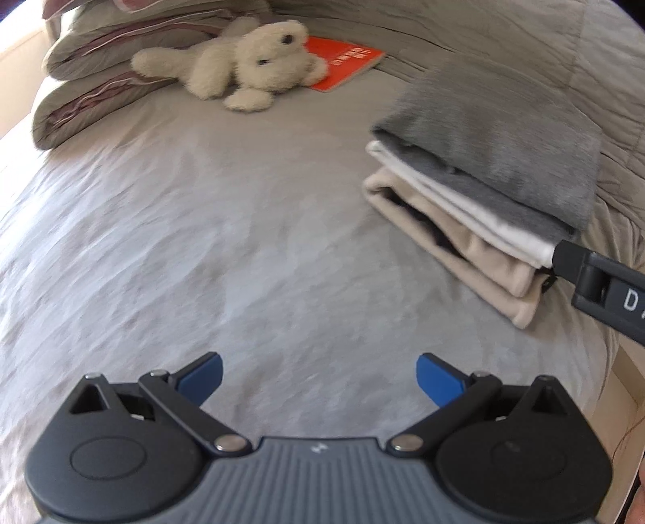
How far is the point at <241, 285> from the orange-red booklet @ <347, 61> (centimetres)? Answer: 44.4 centimetres
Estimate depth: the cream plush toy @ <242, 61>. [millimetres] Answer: 359 millimetres
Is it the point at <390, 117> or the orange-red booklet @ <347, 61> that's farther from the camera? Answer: The orange-red booklet @ <347, 61>
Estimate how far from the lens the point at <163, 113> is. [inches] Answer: 15.6 inches
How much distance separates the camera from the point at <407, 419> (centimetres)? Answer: 18.9 centimetres
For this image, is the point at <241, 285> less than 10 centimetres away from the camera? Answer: No
